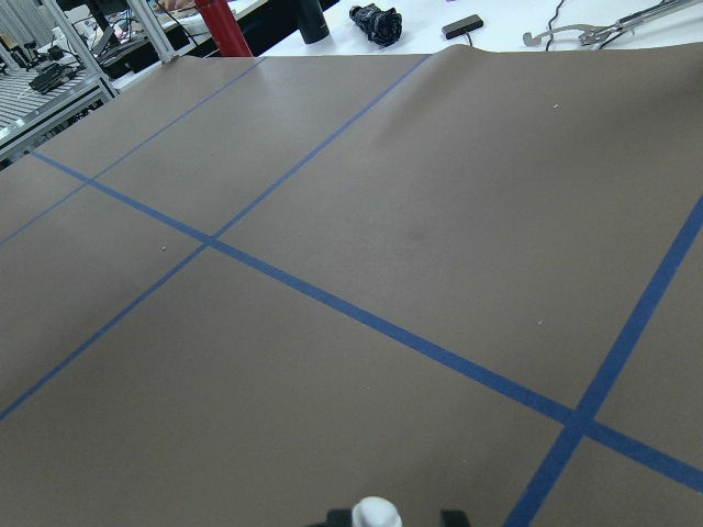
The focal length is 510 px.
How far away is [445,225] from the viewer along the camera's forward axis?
0.42 meters

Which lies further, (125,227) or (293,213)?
(125,227)

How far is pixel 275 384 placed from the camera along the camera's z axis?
362mm

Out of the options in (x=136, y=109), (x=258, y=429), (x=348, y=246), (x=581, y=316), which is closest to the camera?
(x=581, y=316)

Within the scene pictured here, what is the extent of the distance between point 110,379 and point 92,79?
1574 millimetres

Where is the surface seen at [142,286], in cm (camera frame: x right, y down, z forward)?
(-21.7, 2.5, 52.6)

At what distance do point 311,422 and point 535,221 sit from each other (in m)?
0.22

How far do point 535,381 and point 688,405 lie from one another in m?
0.07

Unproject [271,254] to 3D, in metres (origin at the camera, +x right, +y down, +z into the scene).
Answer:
(-0.076, -0.007, 0.483)

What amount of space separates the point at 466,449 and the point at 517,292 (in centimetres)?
11.7

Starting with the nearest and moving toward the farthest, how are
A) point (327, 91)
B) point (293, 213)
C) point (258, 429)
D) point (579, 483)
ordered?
1. point (579, 483)
2. point (258, 429)
3. point (293, 213)
4. point (327, 91)

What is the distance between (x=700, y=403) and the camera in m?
0.25

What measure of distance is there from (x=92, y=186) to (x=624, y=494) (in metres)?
0.81

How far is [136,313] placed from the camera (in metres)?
0.49

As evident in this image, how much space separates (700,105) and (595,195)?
132 millimetres

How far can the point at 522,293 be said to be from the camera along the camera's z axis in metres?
0.34

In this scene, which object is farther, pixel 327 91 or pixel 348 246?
pixel 327 91

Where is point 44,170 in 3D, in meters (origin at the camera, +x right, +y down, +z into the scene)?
(-0.580, -0.172, 0.955)

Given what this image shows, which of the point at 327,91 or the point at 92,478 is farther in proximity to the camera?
the point at 327,91

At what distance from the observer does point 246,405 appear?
1.171 feet

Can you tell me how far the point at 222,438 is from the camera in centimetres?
34.4

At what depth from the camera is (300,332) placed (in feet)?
1.29

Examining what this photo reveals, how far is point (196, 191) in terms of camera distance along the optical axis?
2.120ft
